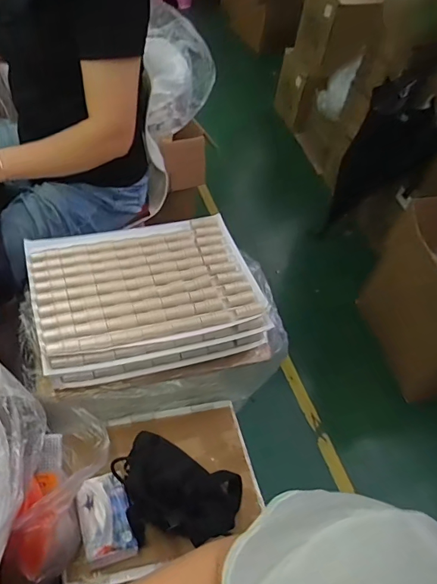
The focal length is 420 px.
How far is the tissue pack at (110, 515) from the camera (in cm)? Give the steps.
Endpoints: (94, 477), (113, 563)
True span ≈ 16.2 cm
Apparent span = √((113 − 94)² + (563 − 477)²) = 88 px
Distance from the camera = focal length × true span / apparent span = 420 × 16.2 / 88 = 77.3 cm
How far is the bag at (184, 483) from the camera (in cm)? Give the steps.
Endpoints: (113, 475), (240, 476)
True span ≈ 24.1 cm
Apparent span = √((240 − 113)² + (476 − 475)²) = 127 px
Distance from the camera = focal length × true span / apparent span = 420 × 24.1 / 127 = 79.7 cm
